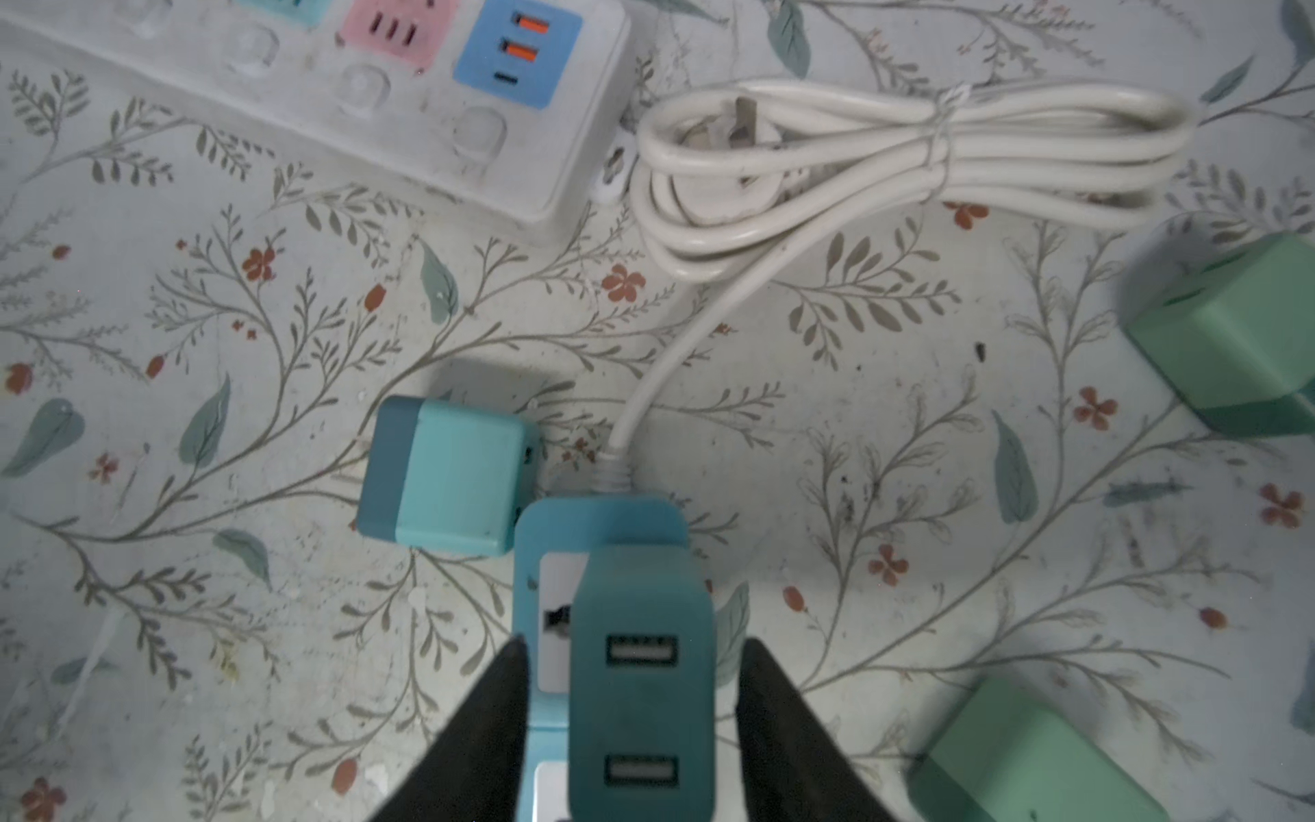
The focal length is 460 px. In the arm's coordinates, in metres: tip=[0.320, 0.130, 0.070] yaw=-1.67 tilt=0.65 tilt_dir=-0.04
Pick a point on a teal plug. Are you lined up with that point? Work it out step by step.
Teal plug: pixel (641, 775)
Going straight down, the gripper lands at: (627, 663)
Error right in the image ≈ 0.003 m
Error up in the image ≈ -0.012 m
Image right, in the arm's axes = (cos(yaw), sin(yaw)) = (cos(-1.67), sin(-1.67)) = (-0.099, -0.995)
Image up, in the arm's axes = (-sin(yaw), cos(yaw)) = (0.995, -0.099)
Move = error right × image right + error up × image up = 0.003 × (-0.099, -0.995) + (-0.012) × (0.995, -0.099) = (-0.012, -0.002) m
Goal = tip + move = (0.320, 0.130) + (-0.012, -0.002) = (0.308, 0.128) m
Length of the move = √((-0.012)² + (-0.002)²) = 0.012 m
Lined up (within 0.02 m)? 0.012 < 0.02, so yes
